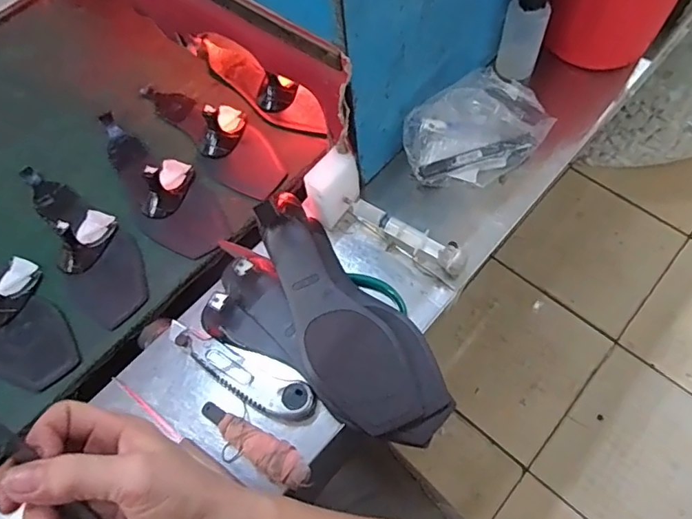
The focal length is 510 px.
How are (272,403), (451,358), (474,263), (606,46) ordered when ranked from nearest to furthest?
(272,403)
(474,263)
(606,46)
(451,358)

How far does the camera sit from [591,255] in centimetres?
143.2

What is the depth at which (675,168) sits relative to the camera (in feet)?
4.966

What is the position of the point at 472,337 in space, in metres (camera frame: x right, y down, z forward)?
(0.337, 0.208, 1.349)

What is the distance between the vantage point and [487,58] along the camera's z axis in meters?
0.625

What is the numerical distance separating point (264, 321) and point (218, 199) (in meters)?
0.190

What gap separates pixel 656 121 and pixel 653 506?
983mm

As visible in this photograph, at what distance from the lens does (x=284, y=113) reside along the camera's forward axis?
2.192 feet

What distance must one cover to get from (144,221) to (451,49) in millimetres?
400

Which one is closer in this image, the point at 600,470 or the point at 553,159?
the point at 553,159

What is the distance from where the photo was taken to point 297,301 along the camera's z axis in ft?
1.616

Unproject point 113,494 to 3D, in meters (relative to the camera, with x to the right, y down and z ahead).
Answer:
(-0.117, 0.119, 0.264)

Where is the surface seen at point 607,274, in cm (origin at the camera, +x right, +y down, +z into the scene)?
(73.2, 4.1, 140.7)

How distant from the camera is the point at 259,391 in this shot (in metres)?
0.467

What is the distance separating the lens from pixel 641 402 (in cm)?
123.2

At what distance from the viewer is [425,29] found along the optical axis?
48.4 cm

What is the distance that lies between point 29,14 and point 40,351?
57.5 centimetres

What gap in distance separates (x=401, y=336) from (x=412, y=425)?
78mm

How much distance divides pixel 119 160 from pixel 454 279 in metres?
0.441

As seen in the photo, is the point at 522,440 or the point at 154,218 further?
the point at 522,440

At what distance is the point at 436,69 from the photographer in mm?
551

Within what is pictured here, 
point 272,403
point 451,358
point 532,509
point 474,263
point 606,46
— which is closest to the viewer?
point 272,403

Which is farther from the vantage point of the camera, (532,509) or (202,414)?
(532,509)
